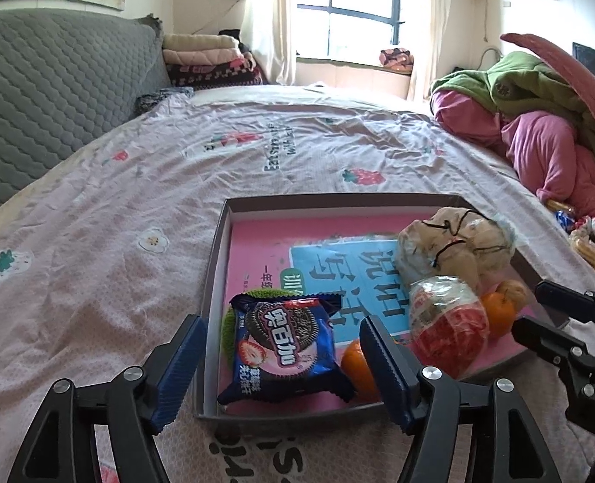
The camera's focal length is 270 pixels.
**Question:** Which one is more distant from the lens: the Oreo cookie packet near 285,346 or point 373,44?
**Answer:** point 373,44

**Question:** How much distance separates the camera from the tray near 211,298? Answer in meters.
**Answer:** about 0.183 metres

**Question:** Between the bedspread near 115,220 and point 108,282, which is nearer the lens?
**Answer:** point 108,282

**Question:** Does point 220,183 lie beyond 0.2 metres of the camera? Answer yes or no.
**Answer:** yes

**Question:** What distance is there between the Oreo cookie packet near 285,346 and the tray near 211,298? Answer in meters.
**Answer:** about 0.077 metres

**Question:** From where this photo was taken, how far away is point 415,337? Answer in meters.
**Answer:** about 0.156 metres

